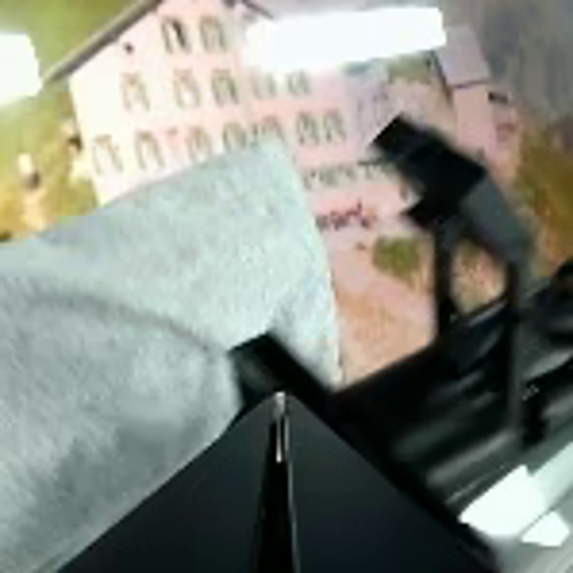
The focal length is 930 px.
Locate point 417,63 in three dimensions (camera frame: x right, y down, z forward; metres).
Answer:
(0.095, -0.163, 0.676)

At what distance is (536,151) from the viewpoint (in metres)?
0.80

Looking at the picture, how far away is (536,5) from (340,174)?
1.059 ft

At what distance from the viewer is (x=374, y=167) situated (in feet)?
2.07

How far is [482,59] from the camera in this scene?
29.13 inches

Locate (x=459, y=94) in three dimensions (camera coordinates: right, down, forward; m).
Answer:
(0.133, -0.148, 0.715)

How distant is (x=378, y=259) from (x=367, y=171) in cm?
6.0

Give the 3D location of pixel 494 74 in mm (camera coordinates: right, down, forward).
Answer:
(168, -172, 752)

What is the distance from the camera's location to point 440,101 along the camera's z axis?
69.4 centimetres

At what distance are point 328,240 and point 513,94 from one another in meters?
0.28

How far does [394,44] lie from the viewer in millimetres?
660

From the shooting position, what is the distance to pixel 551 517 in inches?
31.09

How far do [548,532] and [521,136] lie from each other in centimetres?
33.6

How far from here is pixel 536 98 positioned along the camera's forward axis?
31.58 inches

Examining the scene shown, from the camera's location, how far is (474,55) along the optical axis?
2.400ft

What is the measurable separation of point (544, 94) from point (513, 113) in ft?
0.19

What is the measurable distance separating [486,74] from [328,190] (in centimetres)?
22.8

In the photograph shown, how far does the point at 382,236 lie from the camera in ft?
2.08
